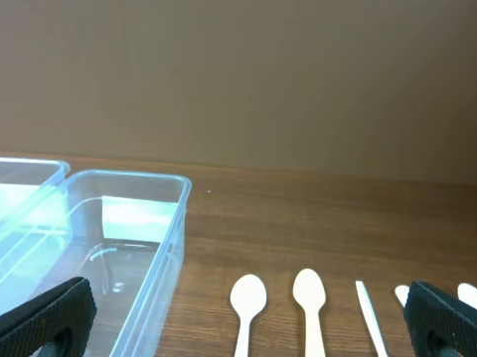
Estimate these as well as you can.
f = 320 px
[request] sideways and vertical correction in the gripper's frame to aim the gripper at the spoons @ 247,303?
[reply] 0.3 centimetres to the left, then 17.7 centimetres down
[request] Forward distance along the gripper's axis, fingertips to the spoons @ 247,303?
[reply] ~16.8 centimetres
